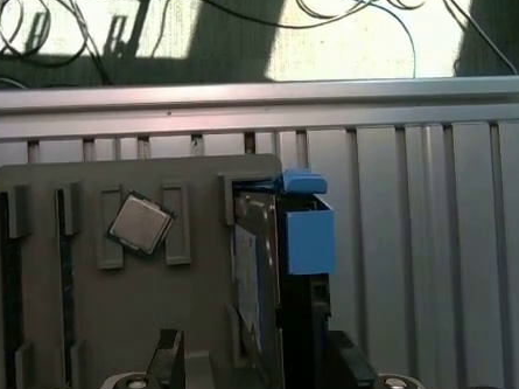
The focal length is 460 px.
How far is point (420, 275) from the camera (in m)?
0.360
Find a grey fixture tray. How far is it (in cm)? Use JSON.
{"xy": [204, 196], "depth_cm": 33.5}
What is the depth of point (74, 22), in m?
1.163
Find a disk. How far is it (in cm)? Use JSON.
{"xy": [257, 280], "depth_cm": 23.7}
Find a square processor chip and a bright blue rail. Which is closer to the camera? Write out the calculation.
Square processor chip: at (141, 223), depth ≈ 32.1 cm
Bright blue rail: at (306, 234), depth ≈ 19.0 cm
Compare the depths: 19.0 < 32.1
Closer: bright blue rail
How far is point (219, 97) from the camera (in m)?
0.349
